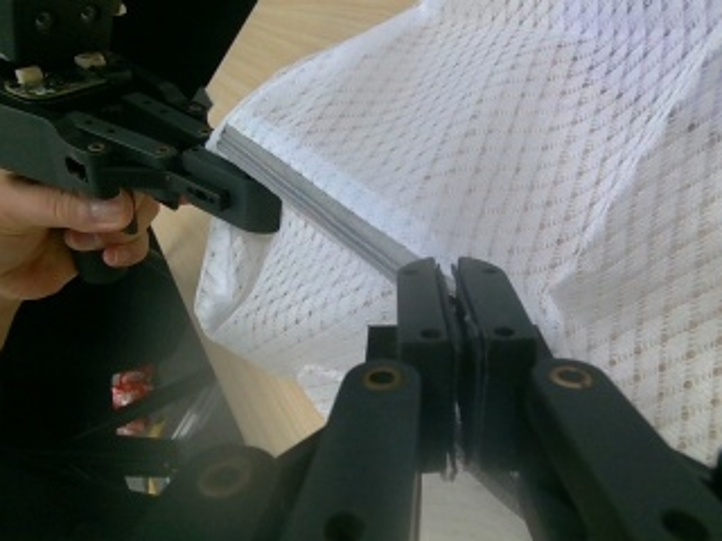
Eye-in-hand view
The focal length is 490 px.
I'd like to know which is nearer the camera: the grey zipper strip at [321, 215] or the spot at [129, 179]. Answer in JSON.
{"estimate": "grey zipper strip at [321, 215]"}

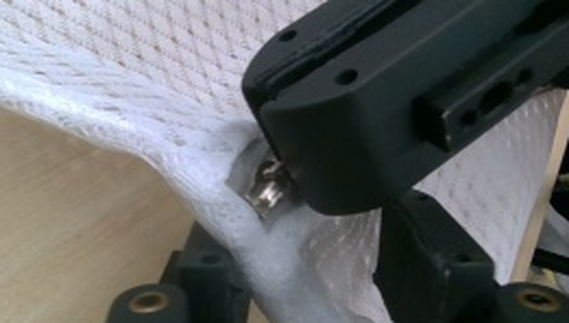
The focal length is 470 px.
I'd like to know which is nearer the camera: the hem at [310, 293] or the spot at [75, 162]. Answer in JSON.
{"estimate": "hem at [310, 293]"}

